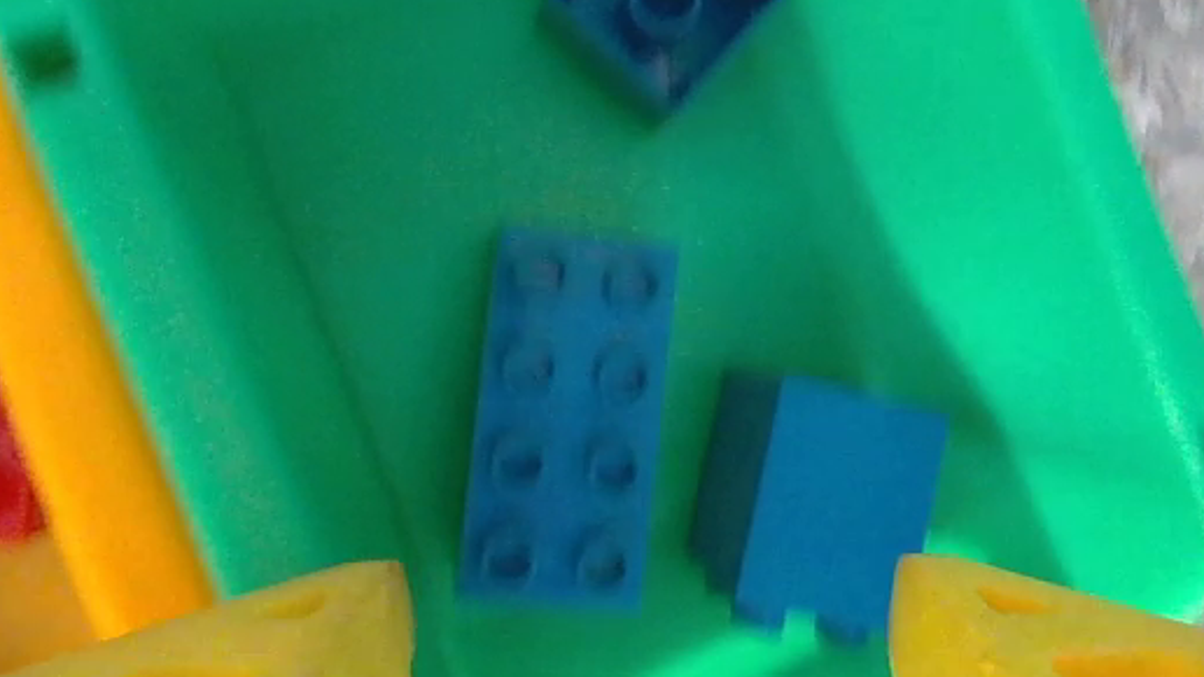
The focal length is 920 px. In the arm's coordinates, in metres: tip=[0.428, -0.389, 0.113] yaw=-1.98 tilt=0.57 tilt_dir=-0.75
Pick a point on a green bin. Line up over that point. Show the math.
Green bin: pixel (1044, 31)
Where the gripper would land: (568, 502)
Error right in the image ≈ 0.052 m
Error up in the image ≈ 0.066 m
Image right, in the arm's axes = (cos(yaw), sin(yaw)) = (cos(-1.98), sin(-1.98)) = (-0.398, -0.917)
Image up, in the arm's axes = (-sin(yaw), cos(yaw)) = (0.917, -0.398)
Move = error right × image right + error up × image up = 0.052 × (-0.398, -0.917) + 0.066 × (0.917, -0.398) = (0.040, -0.074) m
New position = tip + move = (0.428, -0.389) + (0.040, -0.074) = (0.468, -0.463) m
Length of the move = √(0.040² + (-0.074)²) = 0.084 m
Lined up before moving (within 0.02 m)? 0.084 ≥ 0.02, so no
